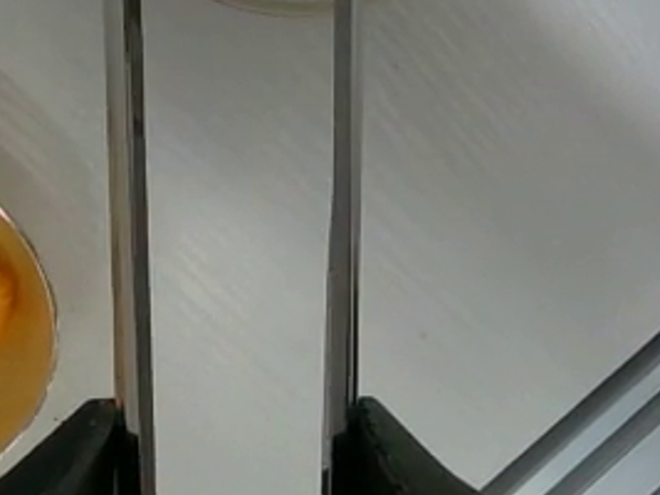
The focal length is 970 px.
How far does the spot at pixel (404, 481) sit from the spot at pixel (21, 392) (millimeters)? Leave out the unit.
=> 186
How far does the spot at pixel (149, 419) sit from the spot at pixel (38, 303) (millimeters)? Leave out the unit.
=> 60
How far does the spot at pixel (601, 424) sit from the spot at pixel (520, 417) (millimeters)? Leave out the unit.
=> 30
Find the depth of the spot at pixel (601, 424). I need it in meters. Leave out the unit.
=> 0.343
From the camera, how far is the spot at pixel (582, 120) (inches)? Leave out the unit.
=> 12.4
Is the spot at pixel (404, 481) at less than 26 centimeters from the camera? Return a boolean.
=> true
